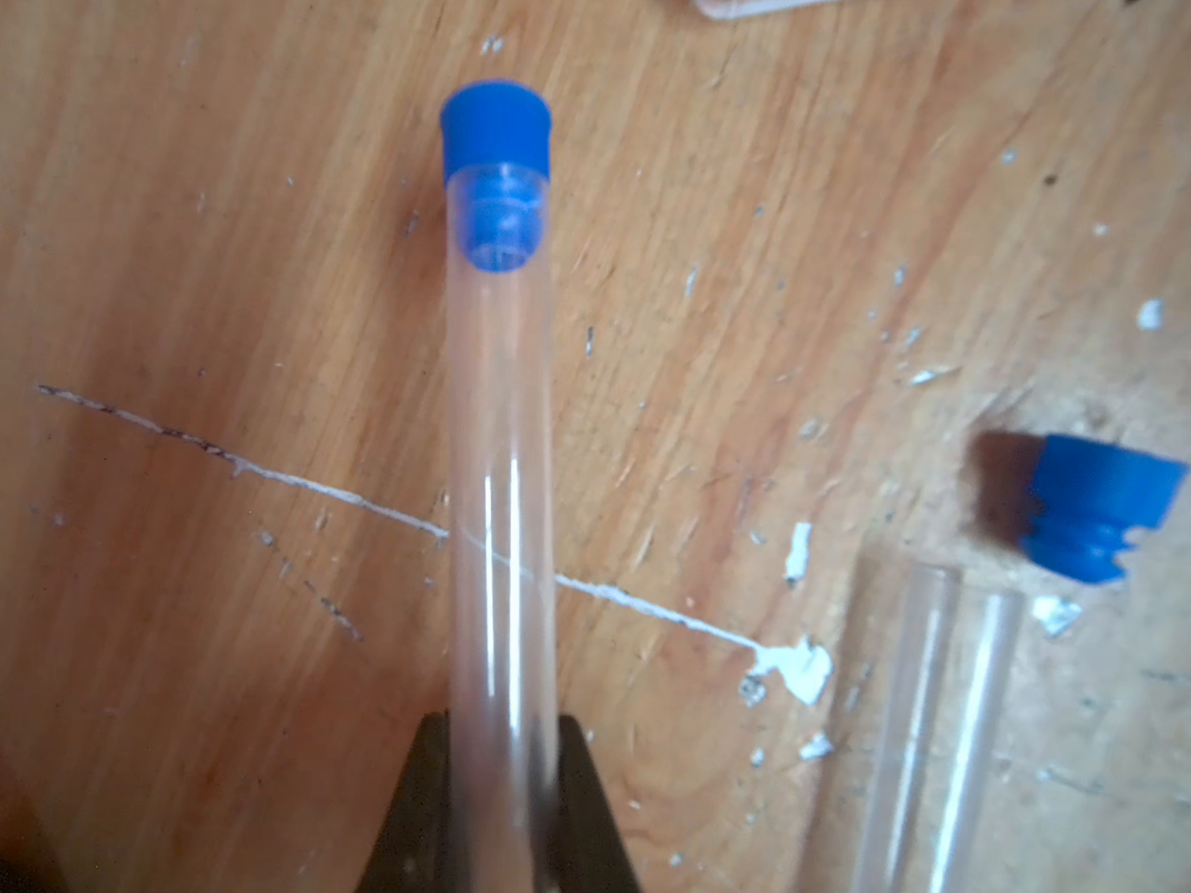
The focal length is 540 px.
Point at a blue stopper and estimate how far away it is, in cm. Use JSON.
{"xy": [1103, 487], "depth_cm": 8.4}
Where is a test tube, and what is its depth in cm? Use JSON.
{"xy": [497, 772], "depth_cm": 6.4}
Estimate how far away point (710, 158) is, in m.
0.10
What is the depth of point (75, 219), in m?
0.12
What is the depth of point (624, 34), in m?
0.10
